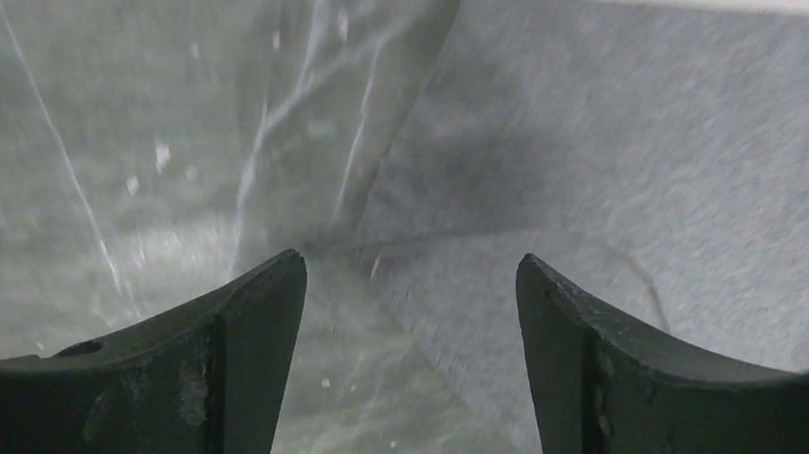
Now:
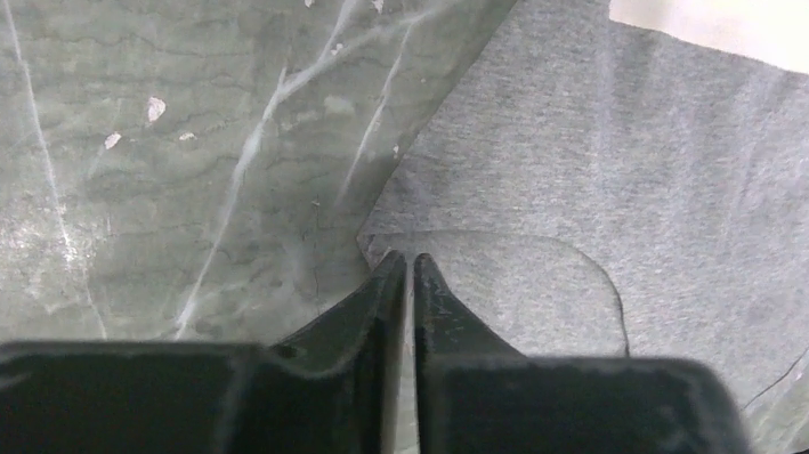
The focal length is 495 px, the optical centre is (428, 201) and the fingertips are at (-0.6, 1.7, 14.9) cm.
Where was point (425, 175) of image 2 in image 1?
[407, 182]
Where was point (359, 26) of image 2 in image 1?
[328, 55]
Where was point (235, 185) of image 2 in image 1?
[240, 211]
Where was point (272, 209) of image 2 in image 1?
[276, 227]
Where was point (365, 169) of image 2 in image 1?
[356, 184]
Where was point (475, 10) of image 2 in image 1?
[440, 18]
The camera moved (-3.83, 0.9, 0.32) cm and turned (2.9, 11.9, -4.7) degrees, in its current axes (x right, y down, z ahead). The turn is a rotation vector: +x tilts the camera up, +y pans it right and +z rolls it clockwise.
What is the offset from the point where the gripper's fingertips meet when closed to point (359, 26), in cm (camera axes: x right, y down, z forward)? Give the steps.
Match in image 1: (328, 55)
Lens distortion: small
Corrected for the turn = (328, 55) rotated by (-2.9, -11.9, 4.7) degrees = (229, 61)
Shift in x = 229 - 359 = -130 px
Pixels from centre = 229 - 428 = -199 px
Depth = (focal length · move right - pixels from centre · move ahead) / shift = (495 · (-3.83) - (-199) · 0.32) / (-130) = (-1895.85 - (-63.68)) / (-130) = -1832.17 / (-130) = 14.1 cm
Right of the camera = (x - centre x) · depth / focal length = (359 - 428) · 14.1 / 495 = -2.0 cm
Down from the camera = (y - centre y) · depth / focal length = (26 - 201) · 14.1 / 495 = -5.0 cm
Offset = (right, down, depth) - fingertips = (-2.0, -5.0, 14.1) - (-0.6, 1.7, 14.9) = (-1.4, -6.7, -0.8) cm
If I closed now, would that point be between the fingertips? no
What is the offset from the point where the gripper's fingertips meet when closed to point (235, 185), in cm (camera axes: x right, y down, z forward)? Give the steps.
Match in image 1: (240, 211)
Lens distortion: small
Corrected for the turn = (240, 211) rotated by (-2.9, -11.9, 4.7) degrees = (109, 217)
Shift in x = 109 - 235 = -126 px
Pixels from centre = 109 - 428 = -319 px
Depth = (focal length · move right - pixels from centre · move ahead) / shift = (495 · (-3.83) - (-319) · 0.32) / (-126) = (-1895.85 - (-102.08)) / (-126) = -1793.77 / (-126) = 14.2 cm
Right of the camera = (x - centre x) · depth / focal length = (235 - 428) · 14.2 / 495 = -5.5 cm
Down from the camera = (y - centre y) · depth / focal length = (185 - 201) · 14.2 / 495 = -0.5 cm
Offset = (right, down, depth) - fingertips = (-5.5, -0.5, 14.2) - (-0.6, 1.7, 14.9) = (-4.9, -2.2, -0.7) cm
If I closed now, would that point be between the fingertips? no
